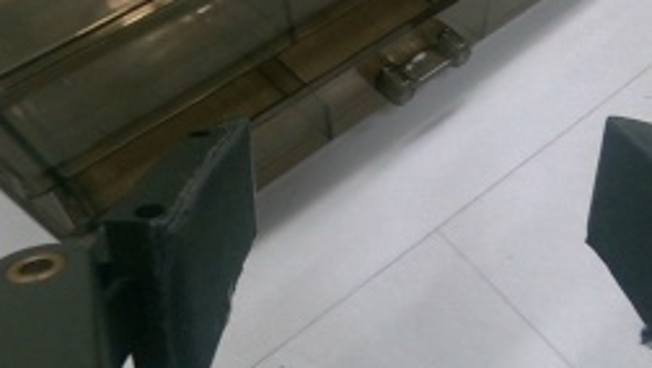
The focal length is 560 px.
Find the depth of point column 184, row 169.
Around 3.6 in.
From point column 407, row 63, how far is point column 451, row 325?
Around 3.2 in.
what depth is point column 523, row 68 at
Around 7.9 in.
Hey, which is nearer the camera, point column 417, row 102 or point column 451, row 325?
Point column 451, row 325.
What's the camera depth reading for point column 275, row 195?
Around 7.2 in.
What is the distance between the camera and point column 593, row 112?
Around 7.4 in.
How far from the camera would you say point column 407, row 63 is?
Around 7.0 in.
